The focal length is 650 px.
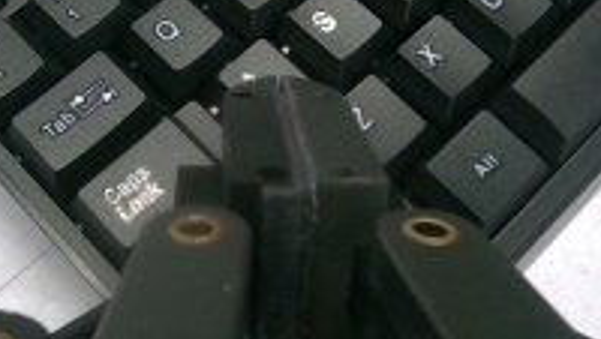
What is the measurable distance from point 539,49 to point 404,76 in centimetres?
3.0

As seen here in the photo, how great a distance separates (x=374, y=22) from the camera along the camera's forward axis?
0.127 metres

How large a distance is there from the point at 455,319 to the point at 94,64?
84mm

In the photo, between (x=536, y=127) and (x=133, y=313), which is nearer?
(x=133, y=313)

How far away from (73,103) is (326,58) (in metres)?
0.047

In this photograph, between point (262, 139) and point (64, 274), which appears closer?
point (262, 139)

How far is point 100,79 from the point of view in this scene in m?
0.117

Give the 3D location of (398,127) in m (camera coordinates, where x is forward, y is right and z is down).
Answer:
(0.120, 0.017, -0.007)

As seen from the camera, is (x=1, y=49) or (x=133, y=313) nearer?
(x=133, y=313)

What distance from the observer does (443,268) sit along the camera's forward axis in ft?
0.229

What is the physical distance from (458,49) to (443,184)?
27mm

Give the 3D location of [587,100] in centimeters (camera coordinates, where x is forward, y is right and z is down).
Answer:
(12.8, 5.3, -1.3)

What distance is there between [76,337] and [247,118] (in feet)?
0.120

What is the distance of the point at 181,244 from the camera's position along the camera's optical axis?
7.1cm

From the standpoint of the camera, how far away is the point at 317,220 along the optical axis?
78 millimetres

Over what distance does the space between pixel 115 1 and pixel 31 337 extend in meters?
0.079

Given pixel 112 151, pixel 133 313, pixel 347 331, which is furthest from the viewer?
pixel 112 151

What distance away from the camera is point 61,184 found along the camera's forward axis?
0.112 m

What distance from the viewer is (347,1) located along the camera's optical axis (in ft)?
0.420

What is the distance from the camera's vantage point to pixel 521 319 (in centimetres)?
6.3

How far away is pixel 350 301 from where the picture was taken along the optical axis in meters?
0.082

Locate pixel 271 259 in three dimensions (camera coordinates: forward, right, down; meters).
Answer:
(0.079, -0.004, 0.011)

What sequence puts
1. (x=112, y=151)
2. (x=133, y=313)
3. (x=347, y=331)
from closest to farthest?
(x=133, y=313) → (x=347, y=331) → (x=112, y=151)
